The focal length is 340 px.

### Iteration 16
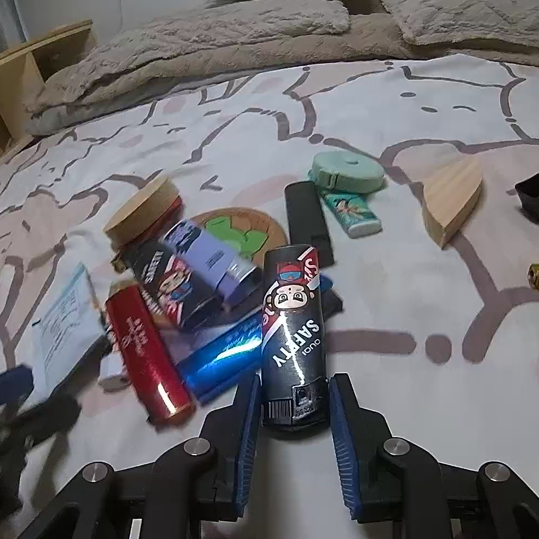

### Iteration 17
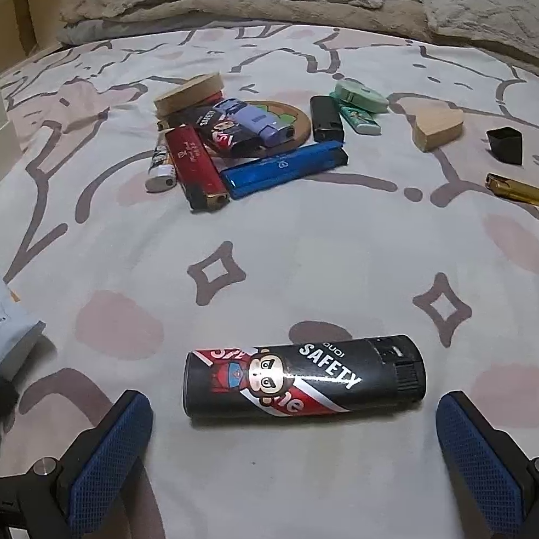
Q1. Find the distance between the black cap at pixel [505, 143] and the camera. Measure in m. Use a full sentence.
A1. The z-distance from the camera to the black cap at pixel [505, 143] is 0.215 m.

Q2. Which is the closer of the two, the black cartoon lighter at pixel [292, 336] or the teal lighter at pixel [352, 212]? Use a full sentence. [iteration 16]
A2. Between the teal lighter at pixel [352, 212] and the black cartoon lighter at pixel [292, 336], the nearer to the camera turns out to be the black cartoon lighter.

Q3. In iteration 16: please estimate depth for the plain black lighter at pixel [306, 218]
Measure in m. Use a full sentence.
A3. From where the picture was taken, the plain black lighter at pixel [306, 218] is about 0.192 m away.

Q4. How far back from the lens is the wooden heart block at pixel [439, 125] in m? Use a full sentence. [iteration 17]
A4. The wooden heart block at pixel [439, 125] appears at a camera distance of 0.223 m.

